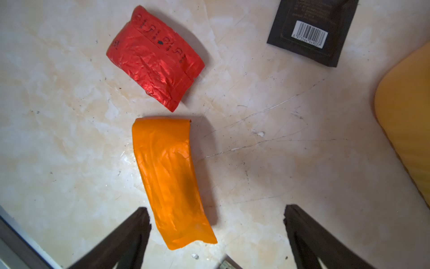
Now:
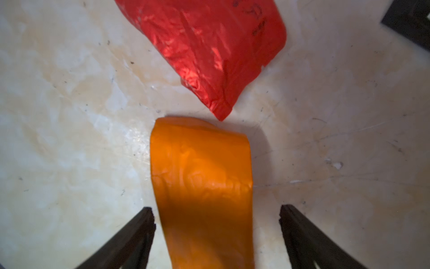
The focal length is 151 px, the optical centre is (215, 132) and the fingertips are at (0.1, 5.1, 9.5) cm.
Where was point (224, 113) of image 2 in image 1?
[173, 106]
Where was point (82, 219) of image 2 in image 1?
[92, 196]
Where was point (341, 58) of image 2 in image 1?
[248, 67]
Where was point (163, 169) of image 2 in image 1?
[140, 145]
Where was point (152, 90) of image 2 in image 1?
[133, 102]
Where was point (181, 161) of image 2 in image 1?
[150, 138]
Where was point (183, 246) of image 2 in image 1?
[158, 197]
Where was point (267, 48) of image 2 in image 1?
[192, 68]
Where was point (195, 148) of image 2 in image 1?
[157, 128]
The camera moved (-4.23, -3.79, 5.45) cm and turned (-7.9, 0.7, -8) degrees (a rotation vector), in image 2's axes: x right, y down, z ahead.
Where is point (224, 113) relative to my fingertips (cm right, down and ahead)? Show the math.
Same point in image 1: (173, 106)
Lens distortion: small
With the camera's turn undone = (173, 106) rotated by (7.9, -0.7, 8) degrees = (175, 78)
Parallax in x = 175 - 224 = -49 px
Pixels from centre = 175 - 215 = -40 px
Depth = (focal length × move right - pixels from centre × move ahead) / parallax = (151 × (-4.23) - (-40) × 5.45) / (-49) = (-638.73 - (-218)) / (-49) = -420.73 / (-49) = 8.6 cm
Right of the camera = (x - centre x) × depth / focal length = (224 - 215) × 8.6 / 151 = 0.5 cm
Down from the camera = (y - centre y) × depth / focal length = (113 - 132) × 8.6 / 151 = -1.1 cm
Offset = (right, down, depth) - fingertips = (0.5, -1.1, 8.6) - (0.1, 5.1, 9.5) = (0.4, -6.2, -0.9) cm
Between the fingers? no
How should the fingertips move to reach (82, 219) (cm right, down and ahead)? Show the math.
Same point in image 1: (92, 196)
Lens distortion: small
With the camera's turn undone = (92, 196) rotated by (7.9, -0.7, 8) degrees = (88, 156)
Parallax in y = 156 - 219 = -63 px
Pixels from centre = 156 - 132 = 24 px
Depth = (focal length × move down - pixels from centre × move ahead) / parallax = (151 × (-3.79) - 24 × 5.45) / (-63) = (-572.29 - 130.8) / (-63) = -703.09 / (-63) = 11.2 cm
Right of the camera ≈ -9.9 cm
Down from the camera ≈ 6.0 cm
Offset = (right, down, depth) - fingertips = (-9.9, 6.0, 11.2) - (0.1, 5.1, 9.5) = (-10.0, 0.9, 1.7) cm
Between the fingers? no
